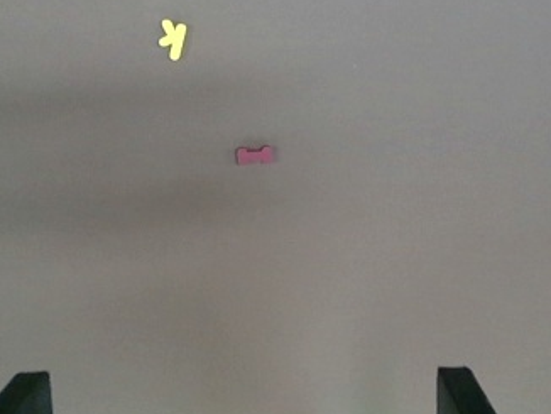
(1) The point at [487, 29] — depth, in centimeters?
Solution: 58.3 centimeters
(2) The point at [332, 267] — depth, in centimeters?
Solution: 66.6 centimeters
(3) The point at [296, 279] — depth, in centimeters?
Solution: 67.0 centimeters
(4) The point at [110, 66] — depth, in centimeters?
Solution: 59.5 centimeters
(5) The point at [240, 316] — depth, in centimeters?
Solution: 68.4 centimeters
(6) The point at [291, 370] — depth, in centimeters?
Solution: 70.7 centimeters
